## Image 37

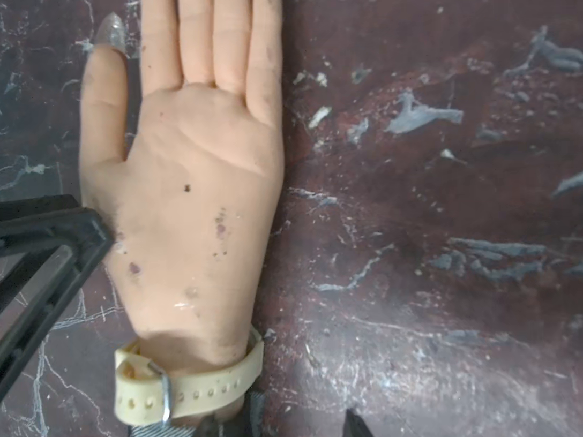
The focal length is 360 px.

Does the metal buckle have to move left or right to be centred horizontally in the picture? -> right
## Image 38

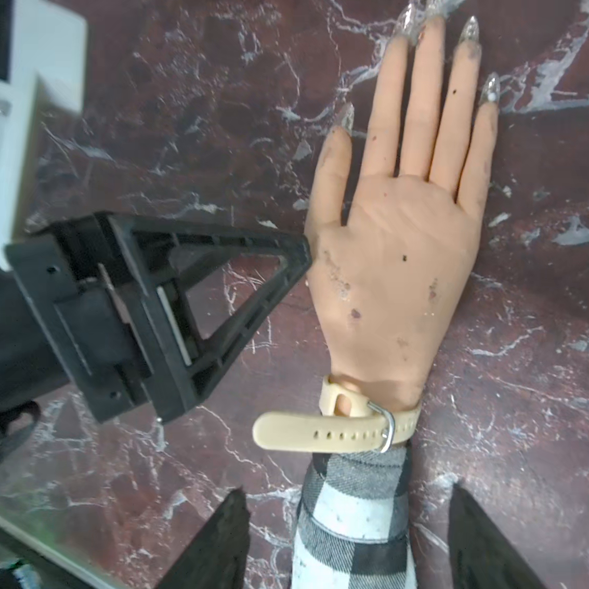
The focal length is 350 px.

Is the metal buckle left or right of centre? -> right
